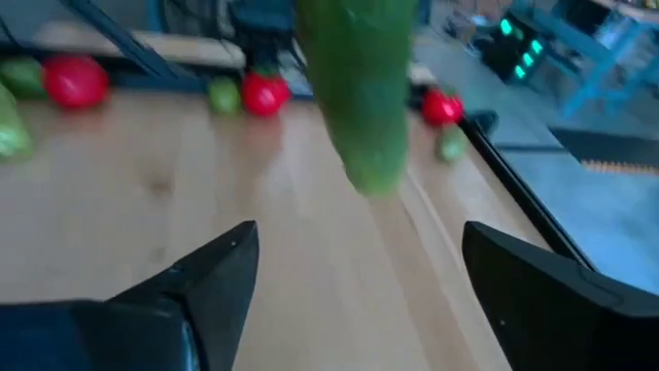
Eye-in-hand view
Prompt: Work out how far the point at [522, 223] is from the camera's viewpoint. Reply in plain English.
Response: I'd estimate 47.0 cm.

Prompt: Please tell me the depth of the point at [282, 202] as seen from the camera. Reply in plain English.
Response: Depth: 40.3 cm.

Prompt: Which one is closer to the lens, the point at [309, 337] or the point at [617, 241], in this image? Reply in plain English.
Response: It looks like the point at [309, 337] is nearer.

